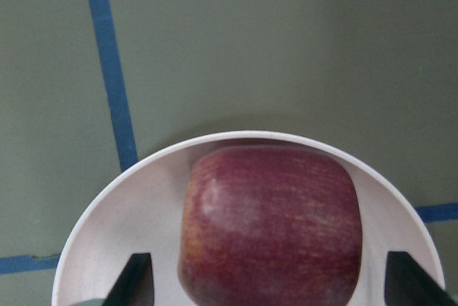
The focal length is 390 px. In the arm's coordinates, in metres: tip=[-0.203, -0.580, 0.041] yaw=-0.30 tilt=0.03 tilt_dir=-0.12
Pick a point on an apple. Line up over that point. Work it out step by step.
Apple: at (271, 241)
Where the gripper would land: (268, 263)
Gap right in the image ≈ -0.001 m
Gap up in the image ≈ 0.020 m
Image right, in the arm's axes = (cos(yaw), sin(yaw)) = (cos(-0.30), sin(-0.30)) = (0.955, -0.296)
Image up, in the arm's axes = (-sin(yaw), cos(yaw)) = (0.296, 0.955)
Move = gap right · image right + gap up · image up = -0.001 · (0.955, -0.296) + 0.020 · (0.296, 0.955) = (0.005, 0.019) m
Target = tip + move = (-0.203, -0.580) + (0.005, 0.019) = (-0.198, -0.561) m
Distance to move = √(0.005² + 0.019²) = 0.01965 m
Already lined up (within 0.02 m)? 0.01965 < 0.02, so yes
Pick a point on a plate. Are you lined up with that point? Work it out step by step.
Plate: at (135, 216)
Where the gripper would land: (268, 263)
Gap right in the image ≈ -0.065 m
Gap up in the image ≈ 0.007 m
Image right, in the arm's axes = (cos(yaw), sin(yaw)) = (cos(-0.30), sin(-0.30)) = (0.955, -0.296)
Image up, in the arm's axes = (-sin(yaw), cos(yaw)) = (0.296, 0.955)
Move = gap right · image right + gap up · image up = -0.065 · (0.955, -0.296) + 0.007 · (0.296, 0.955) = (-0.060, 0.026) m
Target = tip + move = (-0.203, -0.580) + (-0.060, 0.026) = (-0.263, -0.554) m
Distance to move = √((-0.060)² + 0.026²) = 0.065 m
Lined up (within 0.02 m)? 0.065 ≥ 0.02, so no
